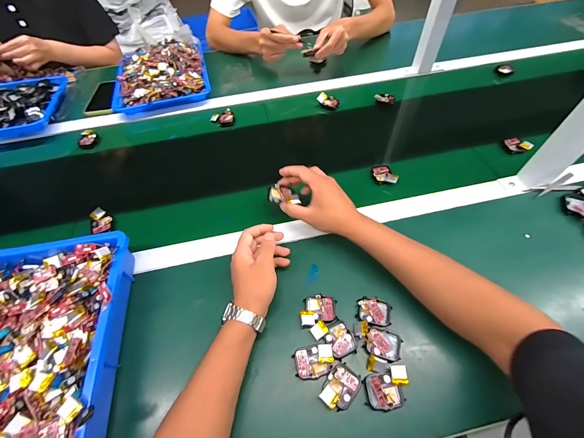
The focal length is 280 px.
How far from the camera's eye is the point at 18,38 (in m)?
0.705

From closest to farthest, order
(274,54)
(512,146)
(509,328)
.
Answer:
(509,328) → (512,146) → (274,54)

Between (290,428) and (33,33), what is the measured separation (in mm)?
1189

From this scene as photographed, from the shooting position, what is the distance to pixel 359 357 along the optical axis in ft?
1.219

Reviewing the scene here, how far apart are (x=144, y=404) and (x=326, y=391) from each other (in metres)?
0.254

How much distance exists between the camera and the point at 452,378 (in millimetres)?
344

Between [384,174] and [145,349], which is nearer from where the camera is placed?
[145,349]

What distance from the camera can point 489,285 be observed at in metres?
0.327

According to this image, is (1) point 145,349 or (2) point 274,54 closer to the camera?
(1) point 145,349

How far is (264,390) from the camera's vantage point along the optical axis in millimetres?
354

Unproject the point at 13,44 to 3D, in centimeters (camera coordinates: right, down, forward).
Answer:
(-71.3, -44.8, 70.7)

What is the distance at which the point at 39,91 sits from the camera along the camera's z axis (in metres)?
0.706

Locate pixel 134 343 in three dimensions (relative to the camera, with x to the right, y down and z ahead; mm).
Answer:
(-228, 180, 399)

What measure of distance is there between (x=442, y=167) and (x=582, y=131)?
0.233m

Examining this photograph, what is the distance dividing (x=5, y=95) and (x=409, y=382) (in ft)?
3.524

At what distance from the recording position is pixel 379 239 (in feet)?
1.280

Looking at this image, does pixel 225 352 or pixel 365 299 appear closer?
pixel 225 352

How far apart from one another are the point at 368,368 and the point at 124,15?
1.550 metres

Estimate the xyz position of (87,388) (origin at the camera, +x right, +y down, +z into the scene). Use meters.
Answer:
(-0.227, 0.189, 0.306)

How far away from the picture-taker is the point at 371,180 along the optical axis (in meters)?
0.553

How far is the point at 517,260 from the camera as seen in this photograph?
0.441 m

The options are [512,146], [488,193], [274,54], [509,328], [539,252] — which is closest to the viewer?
[509,328]

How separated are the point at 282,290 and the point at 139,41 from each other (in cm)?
140.0
